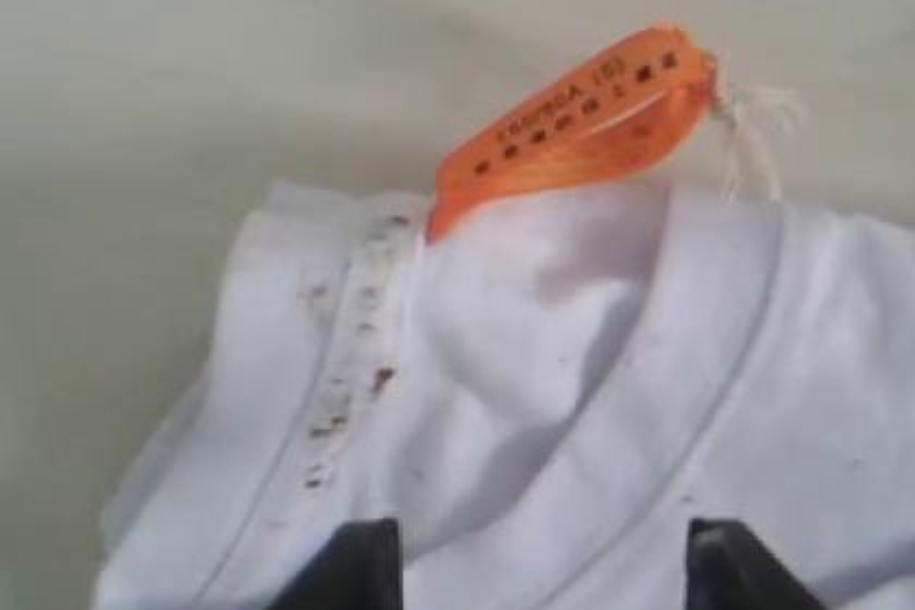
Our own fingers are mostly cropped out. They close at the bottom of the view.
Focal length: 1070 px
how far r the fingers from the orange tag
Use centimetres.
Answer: 6.8
